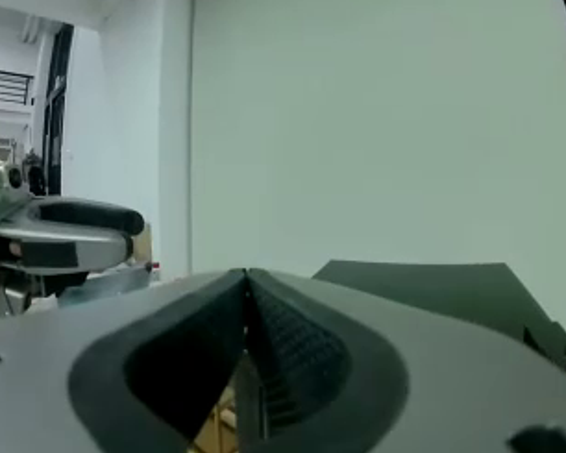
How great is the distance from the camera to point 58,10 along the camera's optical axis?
145.9 centimetres

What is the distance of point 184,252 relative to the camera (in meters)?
1.580

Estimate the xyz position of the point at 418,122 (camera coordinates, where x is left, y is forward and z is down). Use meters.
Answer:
(-0.461, 0.849, -0.317)

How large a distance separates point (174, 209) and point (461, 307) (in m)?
1.412

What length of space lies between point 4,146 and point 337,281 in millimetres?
8239

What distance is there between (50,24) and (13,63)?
5.114 feet

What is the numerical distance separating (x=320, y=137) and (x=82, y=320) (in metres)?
1.078

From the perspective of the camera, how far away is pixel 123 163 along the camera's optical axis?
164.6 centimetres

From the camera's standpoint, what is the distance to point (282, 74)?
3.584ft

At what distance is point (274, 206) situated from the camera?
124.2cm

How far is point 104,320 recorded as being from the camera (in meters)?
0.067

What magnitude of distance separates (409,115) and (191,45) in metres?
1.341

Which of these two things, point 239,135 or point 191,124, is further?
point 191,124

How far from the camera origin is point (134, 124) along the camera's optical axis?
1.509 metres

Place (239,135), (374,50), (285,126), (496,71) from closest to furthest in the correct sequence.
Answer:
(496,71)
(374,50)
(285,126)
(239,135)

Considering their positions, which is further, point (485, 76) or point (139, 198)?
point (139, 198)

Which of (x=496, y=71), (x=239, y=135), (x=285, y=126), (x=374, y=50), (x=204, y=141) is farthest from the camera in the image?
(x=204, y=141)

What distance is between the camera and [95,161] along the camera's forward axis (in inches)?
77.60

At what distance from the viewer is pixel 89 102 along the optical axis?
2.006m

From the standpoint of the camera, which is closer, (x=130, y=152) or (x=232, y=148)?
(x=232, y=148)

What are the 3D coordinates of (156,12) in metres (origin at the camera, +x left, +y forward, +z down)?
(0.778, 1.254, -1.275)

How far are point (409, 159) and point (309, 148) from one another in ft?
1.270

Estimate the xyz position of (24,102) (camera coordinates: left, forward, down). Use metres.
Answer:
(6.558, 4.860, -2.653)
